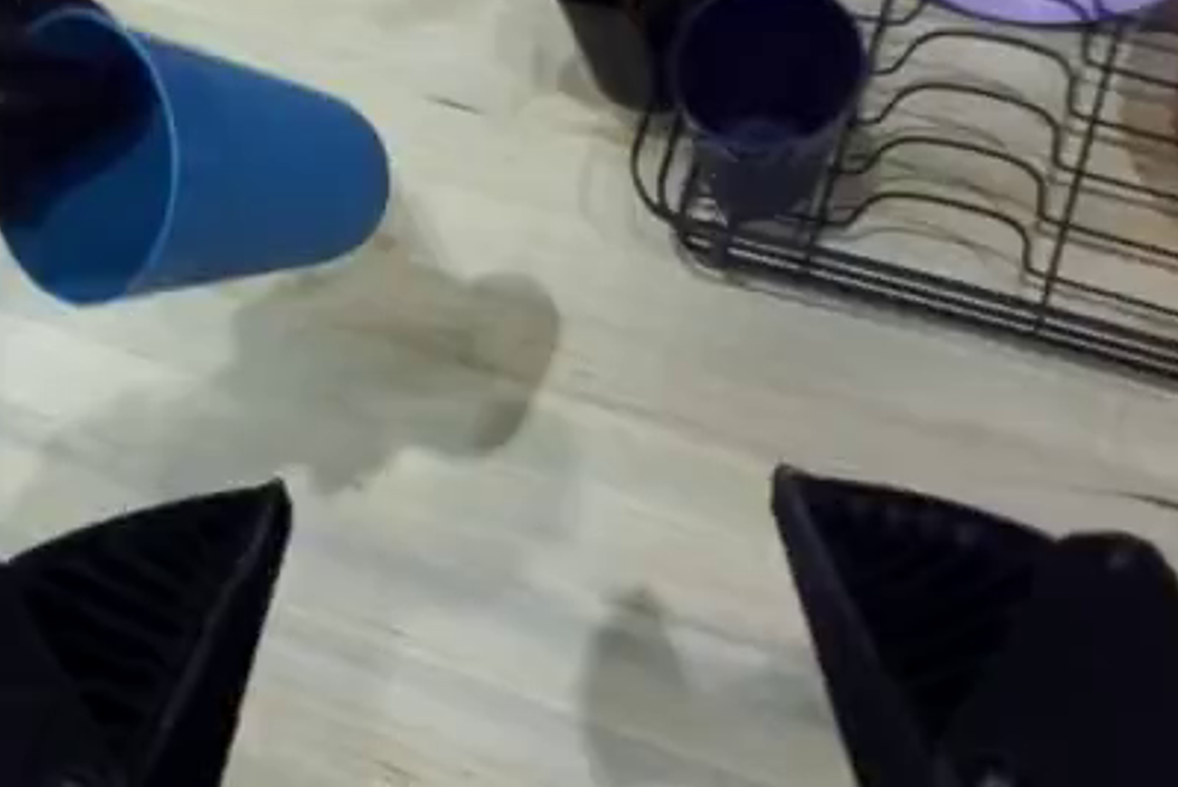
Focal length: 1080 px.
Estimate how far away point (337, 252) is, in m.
0.337
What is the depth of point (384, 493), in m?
0.552
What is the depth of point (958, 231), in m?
0.528
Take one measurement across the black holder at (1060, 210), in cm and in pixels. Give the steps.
Real span ≈ 16.8 cm
Edge pixels: (1028, 339), (1110, 19)
Span in the image = sqrt((1110 - 1028)^2 + (339 - 19)^2) = 330 px
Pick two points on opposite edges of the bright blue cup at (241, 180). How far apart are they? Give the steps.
Real span ≈ 9.4 cm
Edge pixels: (68, 154), (382, 202)
Span in the image = sqrt((382 - 68)^2 + (202 - 154)^2) = 318 px
